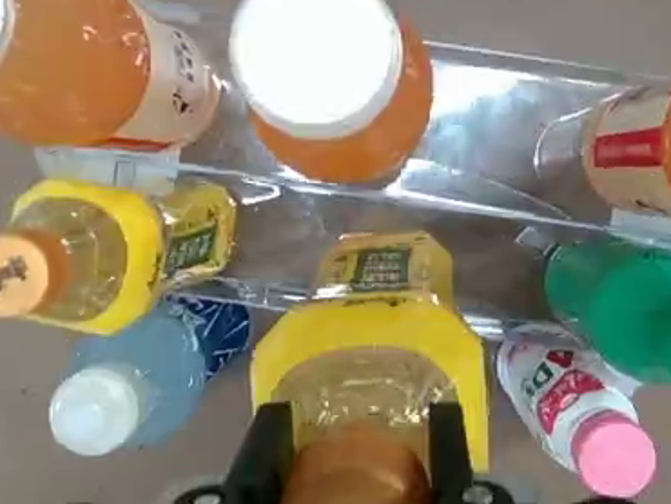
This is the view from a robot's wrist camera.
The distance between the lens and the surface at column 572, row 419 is 37.4 centimetres.
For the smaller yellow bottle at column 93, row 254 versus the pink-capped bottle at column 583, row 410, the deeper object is the pink-capped bottle.
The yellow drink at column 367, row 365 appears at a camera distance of 17.1 centimetres.
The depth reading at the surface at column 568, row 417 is 37.6 centimetres.
